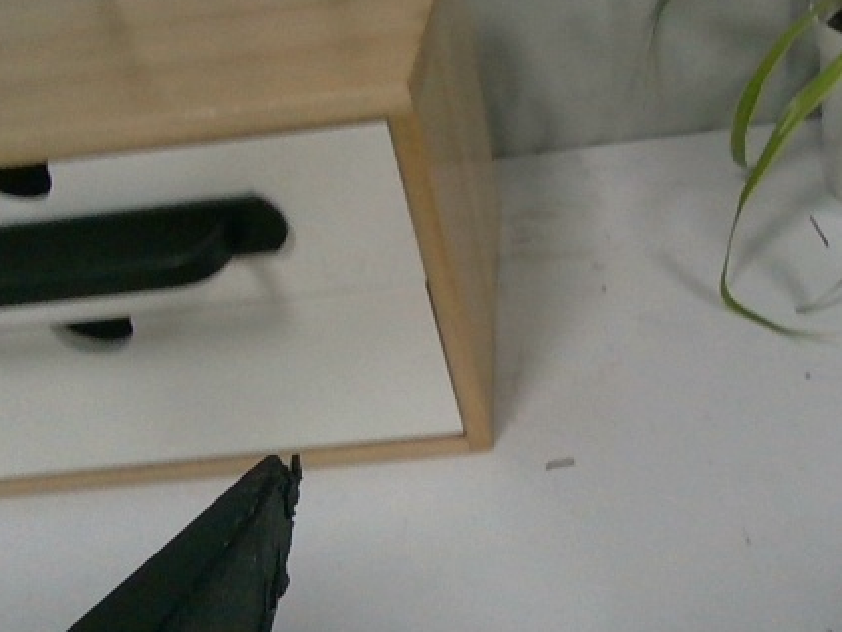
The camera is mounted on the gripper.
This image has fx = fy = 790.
- Would a move to the left bring the gripper in line with the drawer seen at (342,183)? Answer yes or no.
- yes
